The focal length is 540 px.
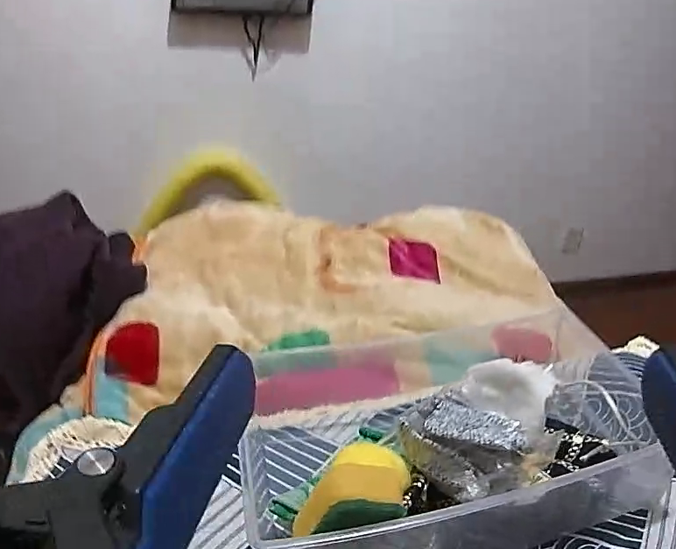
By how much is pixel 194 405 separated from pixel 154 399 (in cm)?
58.2

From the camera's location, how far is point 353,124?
157.4cm

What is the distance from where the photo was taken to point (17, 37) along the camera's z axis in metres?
1.267

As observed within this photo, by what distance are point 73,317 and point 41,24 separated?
108.8cm

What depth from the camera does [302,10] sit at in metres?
1.337

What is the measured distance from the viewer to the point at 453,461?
10.95 inches

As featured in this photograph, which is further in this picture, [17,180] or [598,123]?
[598,123]

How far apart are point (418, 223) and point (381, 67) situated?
2.537 ft

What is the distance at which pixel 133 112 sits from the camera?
1.440 meters

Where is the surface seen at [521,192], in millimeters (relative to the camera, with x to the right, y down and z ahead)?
(633, -282, 1777)

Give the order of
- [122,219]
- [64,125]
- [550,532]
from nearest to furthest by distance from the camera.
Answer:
[550,532]
[64,125]
[122,219]

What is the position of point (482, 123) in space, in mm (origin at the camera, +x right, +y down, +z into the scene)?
(457, -487, 1642)

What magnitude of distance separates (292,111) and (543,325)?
1.270 metres

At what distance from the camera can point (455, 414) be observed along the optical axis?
0.290 metres

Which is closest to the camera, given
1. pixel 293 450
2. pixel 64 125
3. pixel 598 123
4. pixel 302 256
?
pixel 293 450

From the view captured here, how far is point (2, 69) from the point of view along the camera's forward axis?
50.96 inches

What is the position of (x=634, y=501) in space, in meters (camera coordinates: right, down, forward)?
(0.181, 0.154, 0.288)

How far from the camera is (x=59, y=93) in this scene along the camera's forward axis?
4.491ft

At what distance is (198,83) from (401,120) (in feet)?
2.050

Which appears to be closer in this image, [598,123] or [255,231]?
[255,231]

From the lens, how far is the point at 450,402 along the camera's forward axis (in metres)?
0.302

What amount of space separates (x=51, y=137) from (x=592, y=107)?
179.7 centimetres

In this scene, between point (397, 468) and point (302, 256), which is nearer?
point (397, 468)
